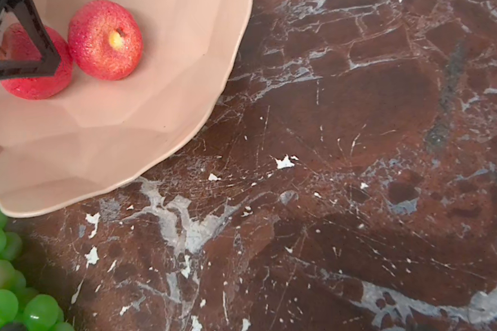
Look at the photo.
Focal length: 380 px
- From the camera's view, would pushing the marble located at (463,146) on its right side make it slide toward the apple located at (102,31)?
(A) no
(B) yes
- B
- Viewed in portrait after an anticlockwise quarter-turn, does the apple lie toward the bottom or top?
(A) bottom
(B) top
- A
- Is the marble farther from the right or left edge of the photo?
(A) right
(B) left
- B
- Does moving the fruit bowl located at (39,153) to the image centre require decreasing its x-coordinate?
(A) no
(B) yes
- A
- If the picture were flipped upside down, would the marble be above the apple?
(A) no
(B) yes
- B
